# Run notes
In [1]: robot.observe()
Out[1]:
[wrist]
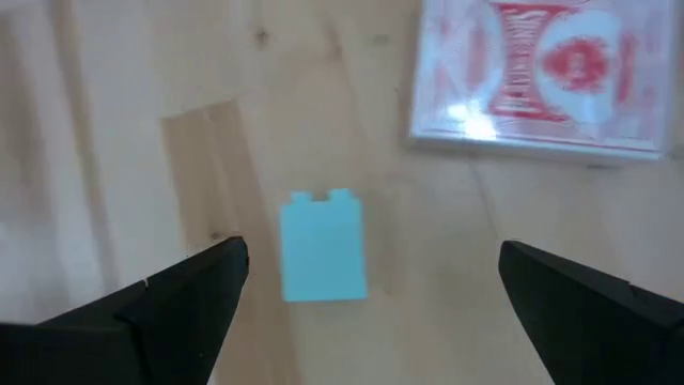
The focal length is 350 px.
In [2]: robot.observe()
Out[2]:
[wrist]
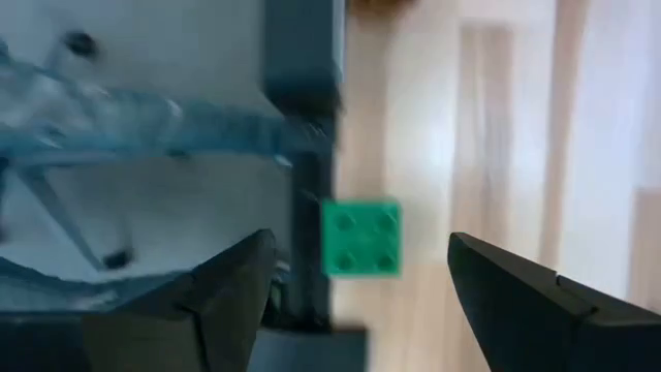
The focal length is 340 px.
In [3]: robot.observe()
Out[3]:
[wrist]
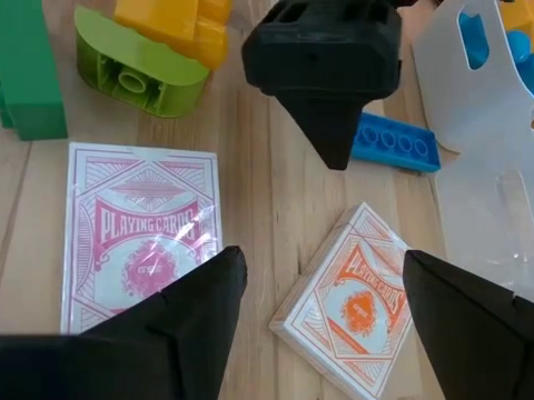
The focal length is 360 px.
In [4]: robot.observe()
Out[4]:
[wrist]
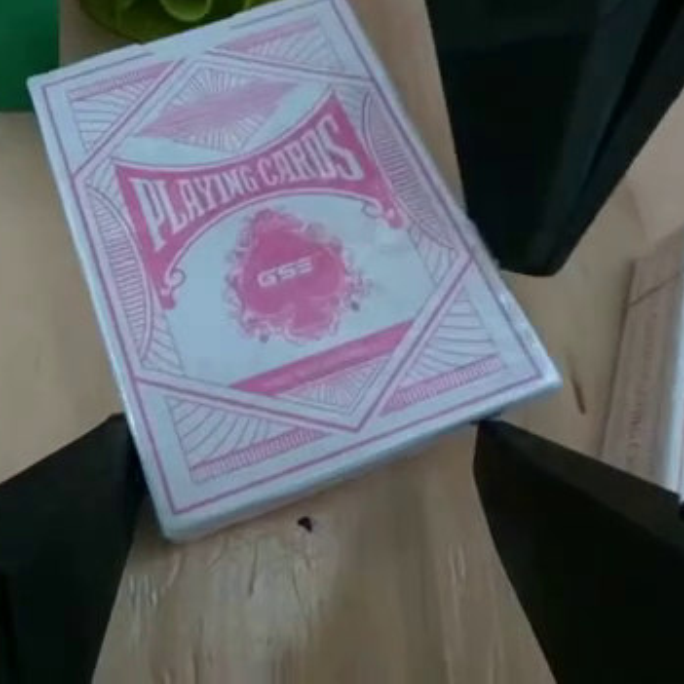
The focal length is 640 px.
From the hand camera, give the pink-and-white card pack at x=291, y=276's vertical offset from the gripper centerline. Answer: up: 2.7 cm
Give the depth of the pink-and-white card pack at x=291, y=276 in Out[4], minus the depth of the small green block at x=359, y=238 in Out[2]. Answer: -2.9 cm
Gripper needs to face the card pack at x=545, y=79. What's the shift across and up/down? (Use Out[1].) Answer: right: 6.5 cm; up: 5.1 cm
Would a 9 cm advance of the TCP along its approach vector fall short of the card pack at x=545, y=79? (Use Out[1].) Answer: nope
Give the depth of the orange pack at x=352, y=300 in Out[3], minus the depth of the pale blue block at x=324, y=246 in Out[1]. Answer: 5.6 cm
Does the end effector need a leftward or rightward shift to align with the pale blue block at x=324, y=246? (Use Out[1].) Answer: left
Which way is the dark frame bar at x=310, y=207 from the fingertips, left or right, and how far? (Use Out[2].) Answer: left: 2.0 cm
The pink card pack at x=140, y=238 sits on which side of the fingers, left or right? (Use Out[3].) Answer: left
